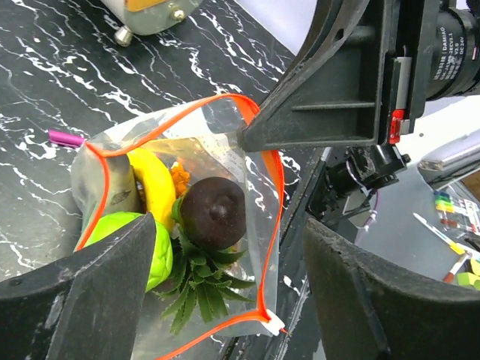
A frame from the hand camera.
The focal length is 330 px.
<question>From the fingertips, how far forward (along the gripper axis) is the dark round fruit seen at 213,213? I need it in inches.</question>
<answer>About 1.2 in.</answer>
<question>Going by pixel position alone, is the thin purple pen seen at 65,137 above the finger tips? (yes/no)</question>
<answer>Yes.</answer>
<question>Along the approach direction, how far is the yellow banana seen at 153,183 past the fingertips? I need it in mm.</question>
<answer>About 56 mm.</answer>
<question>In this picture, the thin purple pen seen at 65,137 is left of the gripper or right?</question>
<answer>The thin purple pen seen at 65,137? left.</answer>
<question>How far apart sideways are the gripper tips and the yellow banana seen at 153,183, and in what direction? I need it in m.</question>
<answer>Close to 0.050 m to the left.</answer>
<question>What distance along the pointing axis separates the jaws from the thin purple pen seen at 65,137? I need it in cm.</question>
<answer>21.7 cm in the pointing direction.</answer>
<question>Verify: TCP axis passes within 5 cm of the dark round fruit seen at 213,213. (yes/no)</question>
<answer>Yes.</answer>
